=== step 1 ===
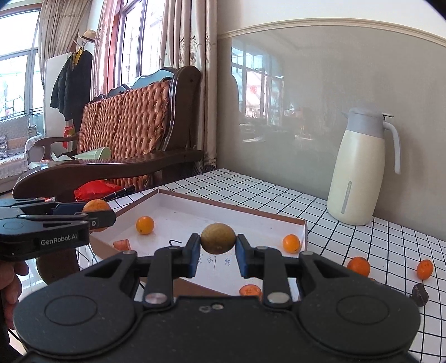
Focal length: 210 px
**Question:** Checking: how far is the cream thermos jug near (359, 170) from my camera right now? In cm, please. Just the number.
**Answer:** 38.3

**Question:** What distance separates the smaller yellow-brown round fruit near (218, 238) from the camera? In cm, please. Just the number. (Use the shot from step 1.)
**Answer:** 13.5

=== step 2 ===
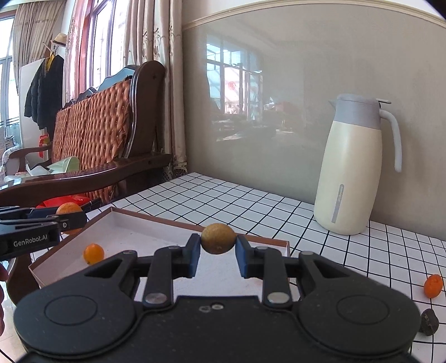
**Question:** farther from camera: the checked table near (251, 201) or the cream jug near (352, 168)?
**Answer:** checked table

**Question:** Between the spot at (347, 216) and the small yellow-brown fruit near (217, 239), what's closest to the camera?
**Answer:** small yellow-brown fruit near (217, 239)

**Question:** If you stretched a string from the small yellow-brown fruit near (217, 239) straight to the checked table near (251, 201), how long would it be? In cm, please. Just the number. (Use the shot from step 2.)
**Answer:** 38.8

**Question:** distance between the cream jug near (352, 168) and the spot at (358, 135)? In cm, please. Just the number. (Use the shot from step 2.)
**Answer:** 6.0

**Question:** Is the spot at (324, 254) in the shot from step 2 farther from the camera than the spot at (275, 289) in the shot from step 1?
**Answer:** Yes

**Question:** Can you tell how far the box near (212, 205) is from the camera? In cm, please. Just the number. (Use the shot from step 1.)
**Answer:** 42.8

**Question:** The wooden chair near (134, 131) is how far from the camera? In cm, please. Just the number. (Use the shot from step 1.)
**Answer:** 85.7

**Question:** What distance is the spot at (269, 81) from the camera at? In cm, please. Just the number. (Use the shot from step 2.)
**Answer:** 50.0

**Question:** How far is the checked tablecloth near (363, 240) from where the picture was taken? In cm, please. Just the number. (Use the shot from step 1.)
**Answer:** 36.4

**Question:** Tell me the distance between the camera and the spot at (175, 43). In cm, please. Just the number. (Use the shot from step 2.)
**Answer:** 58.1

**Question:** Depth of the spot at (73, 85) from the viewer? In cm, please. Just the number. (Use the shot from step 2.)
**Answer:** 138.1

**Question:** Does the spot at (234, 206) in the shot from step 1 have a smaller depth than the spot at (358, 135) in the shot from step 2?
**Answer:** No

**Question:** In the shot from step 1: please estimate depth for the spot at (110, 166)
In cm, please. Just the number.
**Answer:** 53.1

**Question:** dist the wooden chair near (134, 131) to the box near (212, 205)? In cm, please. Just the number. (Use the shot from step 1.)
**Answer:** 63.5

